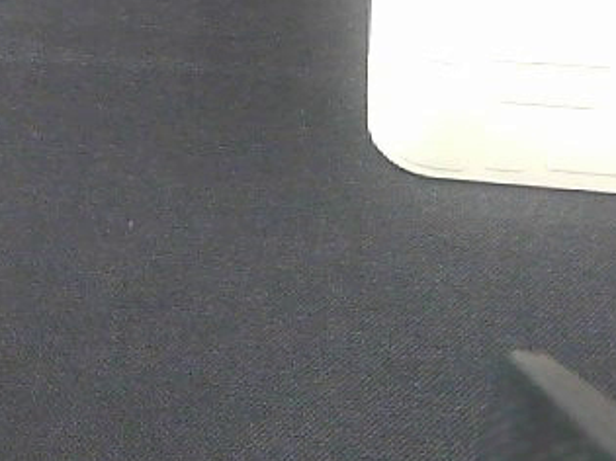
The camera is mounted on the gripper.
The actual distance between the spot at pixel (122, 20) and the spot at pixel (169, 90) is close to 0.056m.
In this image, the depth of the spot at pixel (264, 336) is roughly 0.395m.
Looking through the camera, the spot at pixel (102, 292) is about 0.401m away.
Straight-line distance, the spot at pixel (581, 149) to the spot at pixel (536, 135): 0.020m.
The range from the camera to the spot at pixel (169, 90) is 0.467m.
